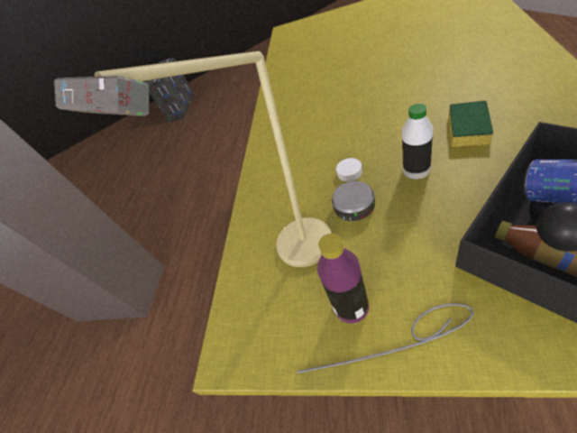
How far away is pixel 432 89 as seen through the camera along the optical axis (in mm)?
840

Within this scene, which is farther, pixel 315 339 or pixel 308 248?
pixel 308 248

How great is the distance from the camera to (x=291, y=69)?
3.745ft

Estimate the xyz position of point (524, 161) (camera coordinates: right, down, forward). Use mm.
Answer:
(445, -103, 606)

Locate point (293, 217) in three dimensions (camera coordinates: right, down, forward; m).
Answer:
(0.011, 0.003, 0.697)

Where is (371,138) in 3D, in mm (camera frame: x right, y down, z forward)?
(205, -191, 788)

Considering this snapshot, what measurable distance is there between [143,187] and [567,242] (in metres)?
2.48

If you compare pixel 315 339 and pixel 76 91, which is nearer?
pixel 76 91

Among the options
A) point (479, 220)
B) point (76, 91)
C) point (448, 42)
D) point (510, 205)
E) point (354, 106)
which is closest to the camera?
point (76, 91)

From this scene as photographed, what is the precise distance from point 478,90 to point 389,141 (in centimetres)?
26.0

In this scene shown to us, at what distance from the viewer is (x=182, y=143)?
8.684 feet

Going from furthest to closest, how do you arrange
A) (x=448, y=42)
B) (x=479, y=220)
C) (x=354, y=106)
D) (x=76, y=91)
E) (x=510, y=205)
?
(x=448, y=42)
(x=354, y=106)
(x=510, y=205)
(x=479, y=220)
(x=76, y=91)

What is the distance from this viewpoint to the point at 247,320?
0.57 m

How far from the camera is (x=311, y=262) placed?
1.959ft

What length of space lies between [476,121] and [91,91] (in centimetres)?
70.5

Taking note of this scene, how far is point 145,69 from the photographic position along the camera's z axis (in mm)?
285

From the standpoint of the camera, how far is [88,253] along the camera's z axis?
1.36 meters

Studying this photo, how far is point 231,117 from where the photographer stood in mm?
2689

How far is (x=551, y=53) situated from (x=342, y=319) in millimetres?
848

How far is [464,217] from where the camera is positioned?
579 millimetres

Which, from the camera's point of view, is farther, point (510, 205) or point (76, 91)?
point (510, 205)

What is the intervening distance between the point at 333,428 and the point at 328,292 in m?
0.92

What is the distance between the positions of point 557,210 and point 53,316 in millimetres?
2285
